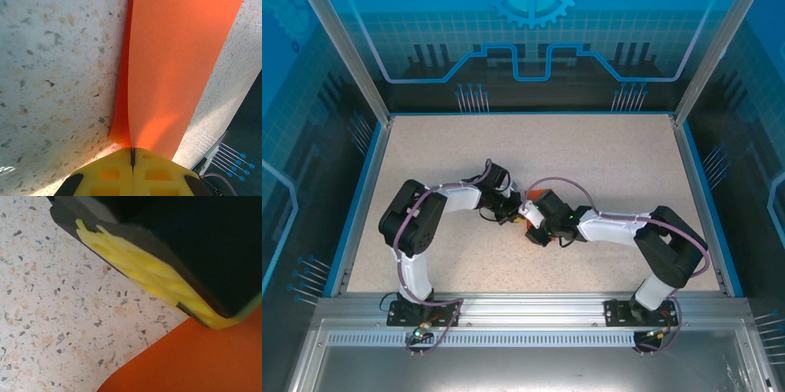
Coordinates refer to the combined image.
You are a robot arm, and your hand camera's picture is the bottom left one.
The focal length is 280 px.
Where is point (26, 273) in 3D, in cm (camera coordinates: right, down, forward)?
(-4.9, -1.0, 12.9)

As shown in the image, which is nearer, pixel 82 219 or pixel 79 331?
pixel 82 219

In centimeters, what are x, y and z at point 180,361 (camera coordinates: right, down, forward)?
(2.1, 2.9, 12.1)

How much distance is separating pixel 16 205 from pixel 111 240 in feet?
0.306

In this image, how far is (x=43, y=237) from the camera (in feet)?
0.436

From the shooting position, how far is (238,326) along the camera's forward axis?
0.124 metres

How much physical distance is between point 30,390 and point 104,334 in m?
0.041

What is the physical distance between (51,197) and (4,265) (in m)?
0.066

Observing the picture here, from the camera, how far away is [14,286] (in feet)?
0.417

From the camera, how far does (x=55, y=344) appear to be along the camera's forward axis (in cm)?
12.2

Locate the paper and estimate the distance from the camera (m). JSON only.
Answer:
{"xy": [221, 389], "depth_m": 0.118}

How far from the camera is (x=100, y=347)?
0.122m

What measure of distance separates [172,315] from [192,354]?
19mm

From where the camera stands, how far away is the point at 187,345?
0.122m

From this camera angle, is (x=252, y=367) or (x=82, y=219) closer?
(x=82, y=219)

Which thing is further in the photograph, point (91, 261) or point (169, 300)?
point (91, 261)

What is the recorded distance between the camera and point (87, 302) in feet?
0.416

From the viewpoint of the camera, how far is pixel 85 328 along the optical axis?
0.124 metres
